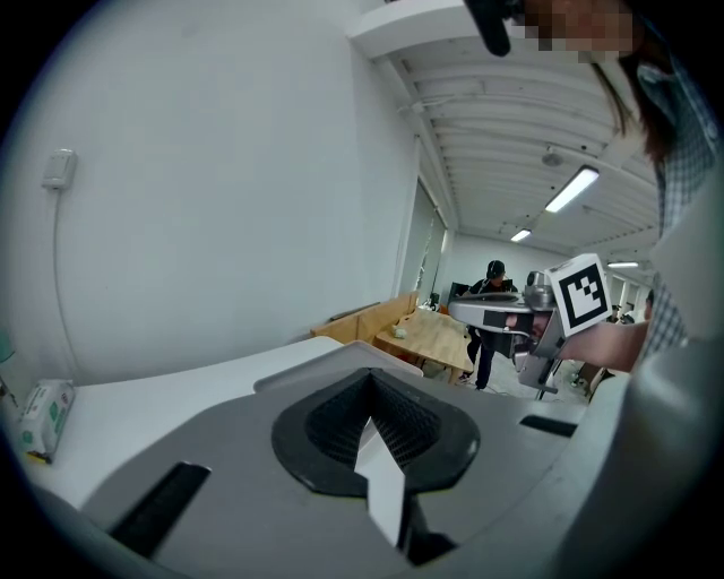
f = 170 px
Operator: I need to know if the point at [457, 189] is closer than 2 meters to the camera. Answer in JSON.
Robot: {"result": false}
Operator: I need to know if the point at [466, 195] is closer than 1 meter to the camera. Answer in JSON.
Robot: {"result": false}
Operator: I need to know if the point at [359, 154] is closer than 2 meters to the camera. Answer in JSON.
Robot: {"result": true}
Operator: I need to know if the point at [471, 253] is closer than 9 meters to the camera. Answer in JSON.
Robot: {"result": true}
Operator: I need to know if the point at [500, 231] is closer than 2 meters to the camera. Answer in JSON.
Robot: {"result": false}
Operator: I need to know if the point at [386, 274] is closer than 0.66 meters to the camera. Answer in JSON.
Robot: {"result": false}
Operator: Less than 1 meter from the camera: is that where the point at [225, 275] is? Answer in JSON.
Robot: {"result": true}
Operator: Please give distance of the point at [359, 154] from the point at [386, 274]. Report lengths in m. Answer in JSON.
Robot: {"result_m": 0.94}
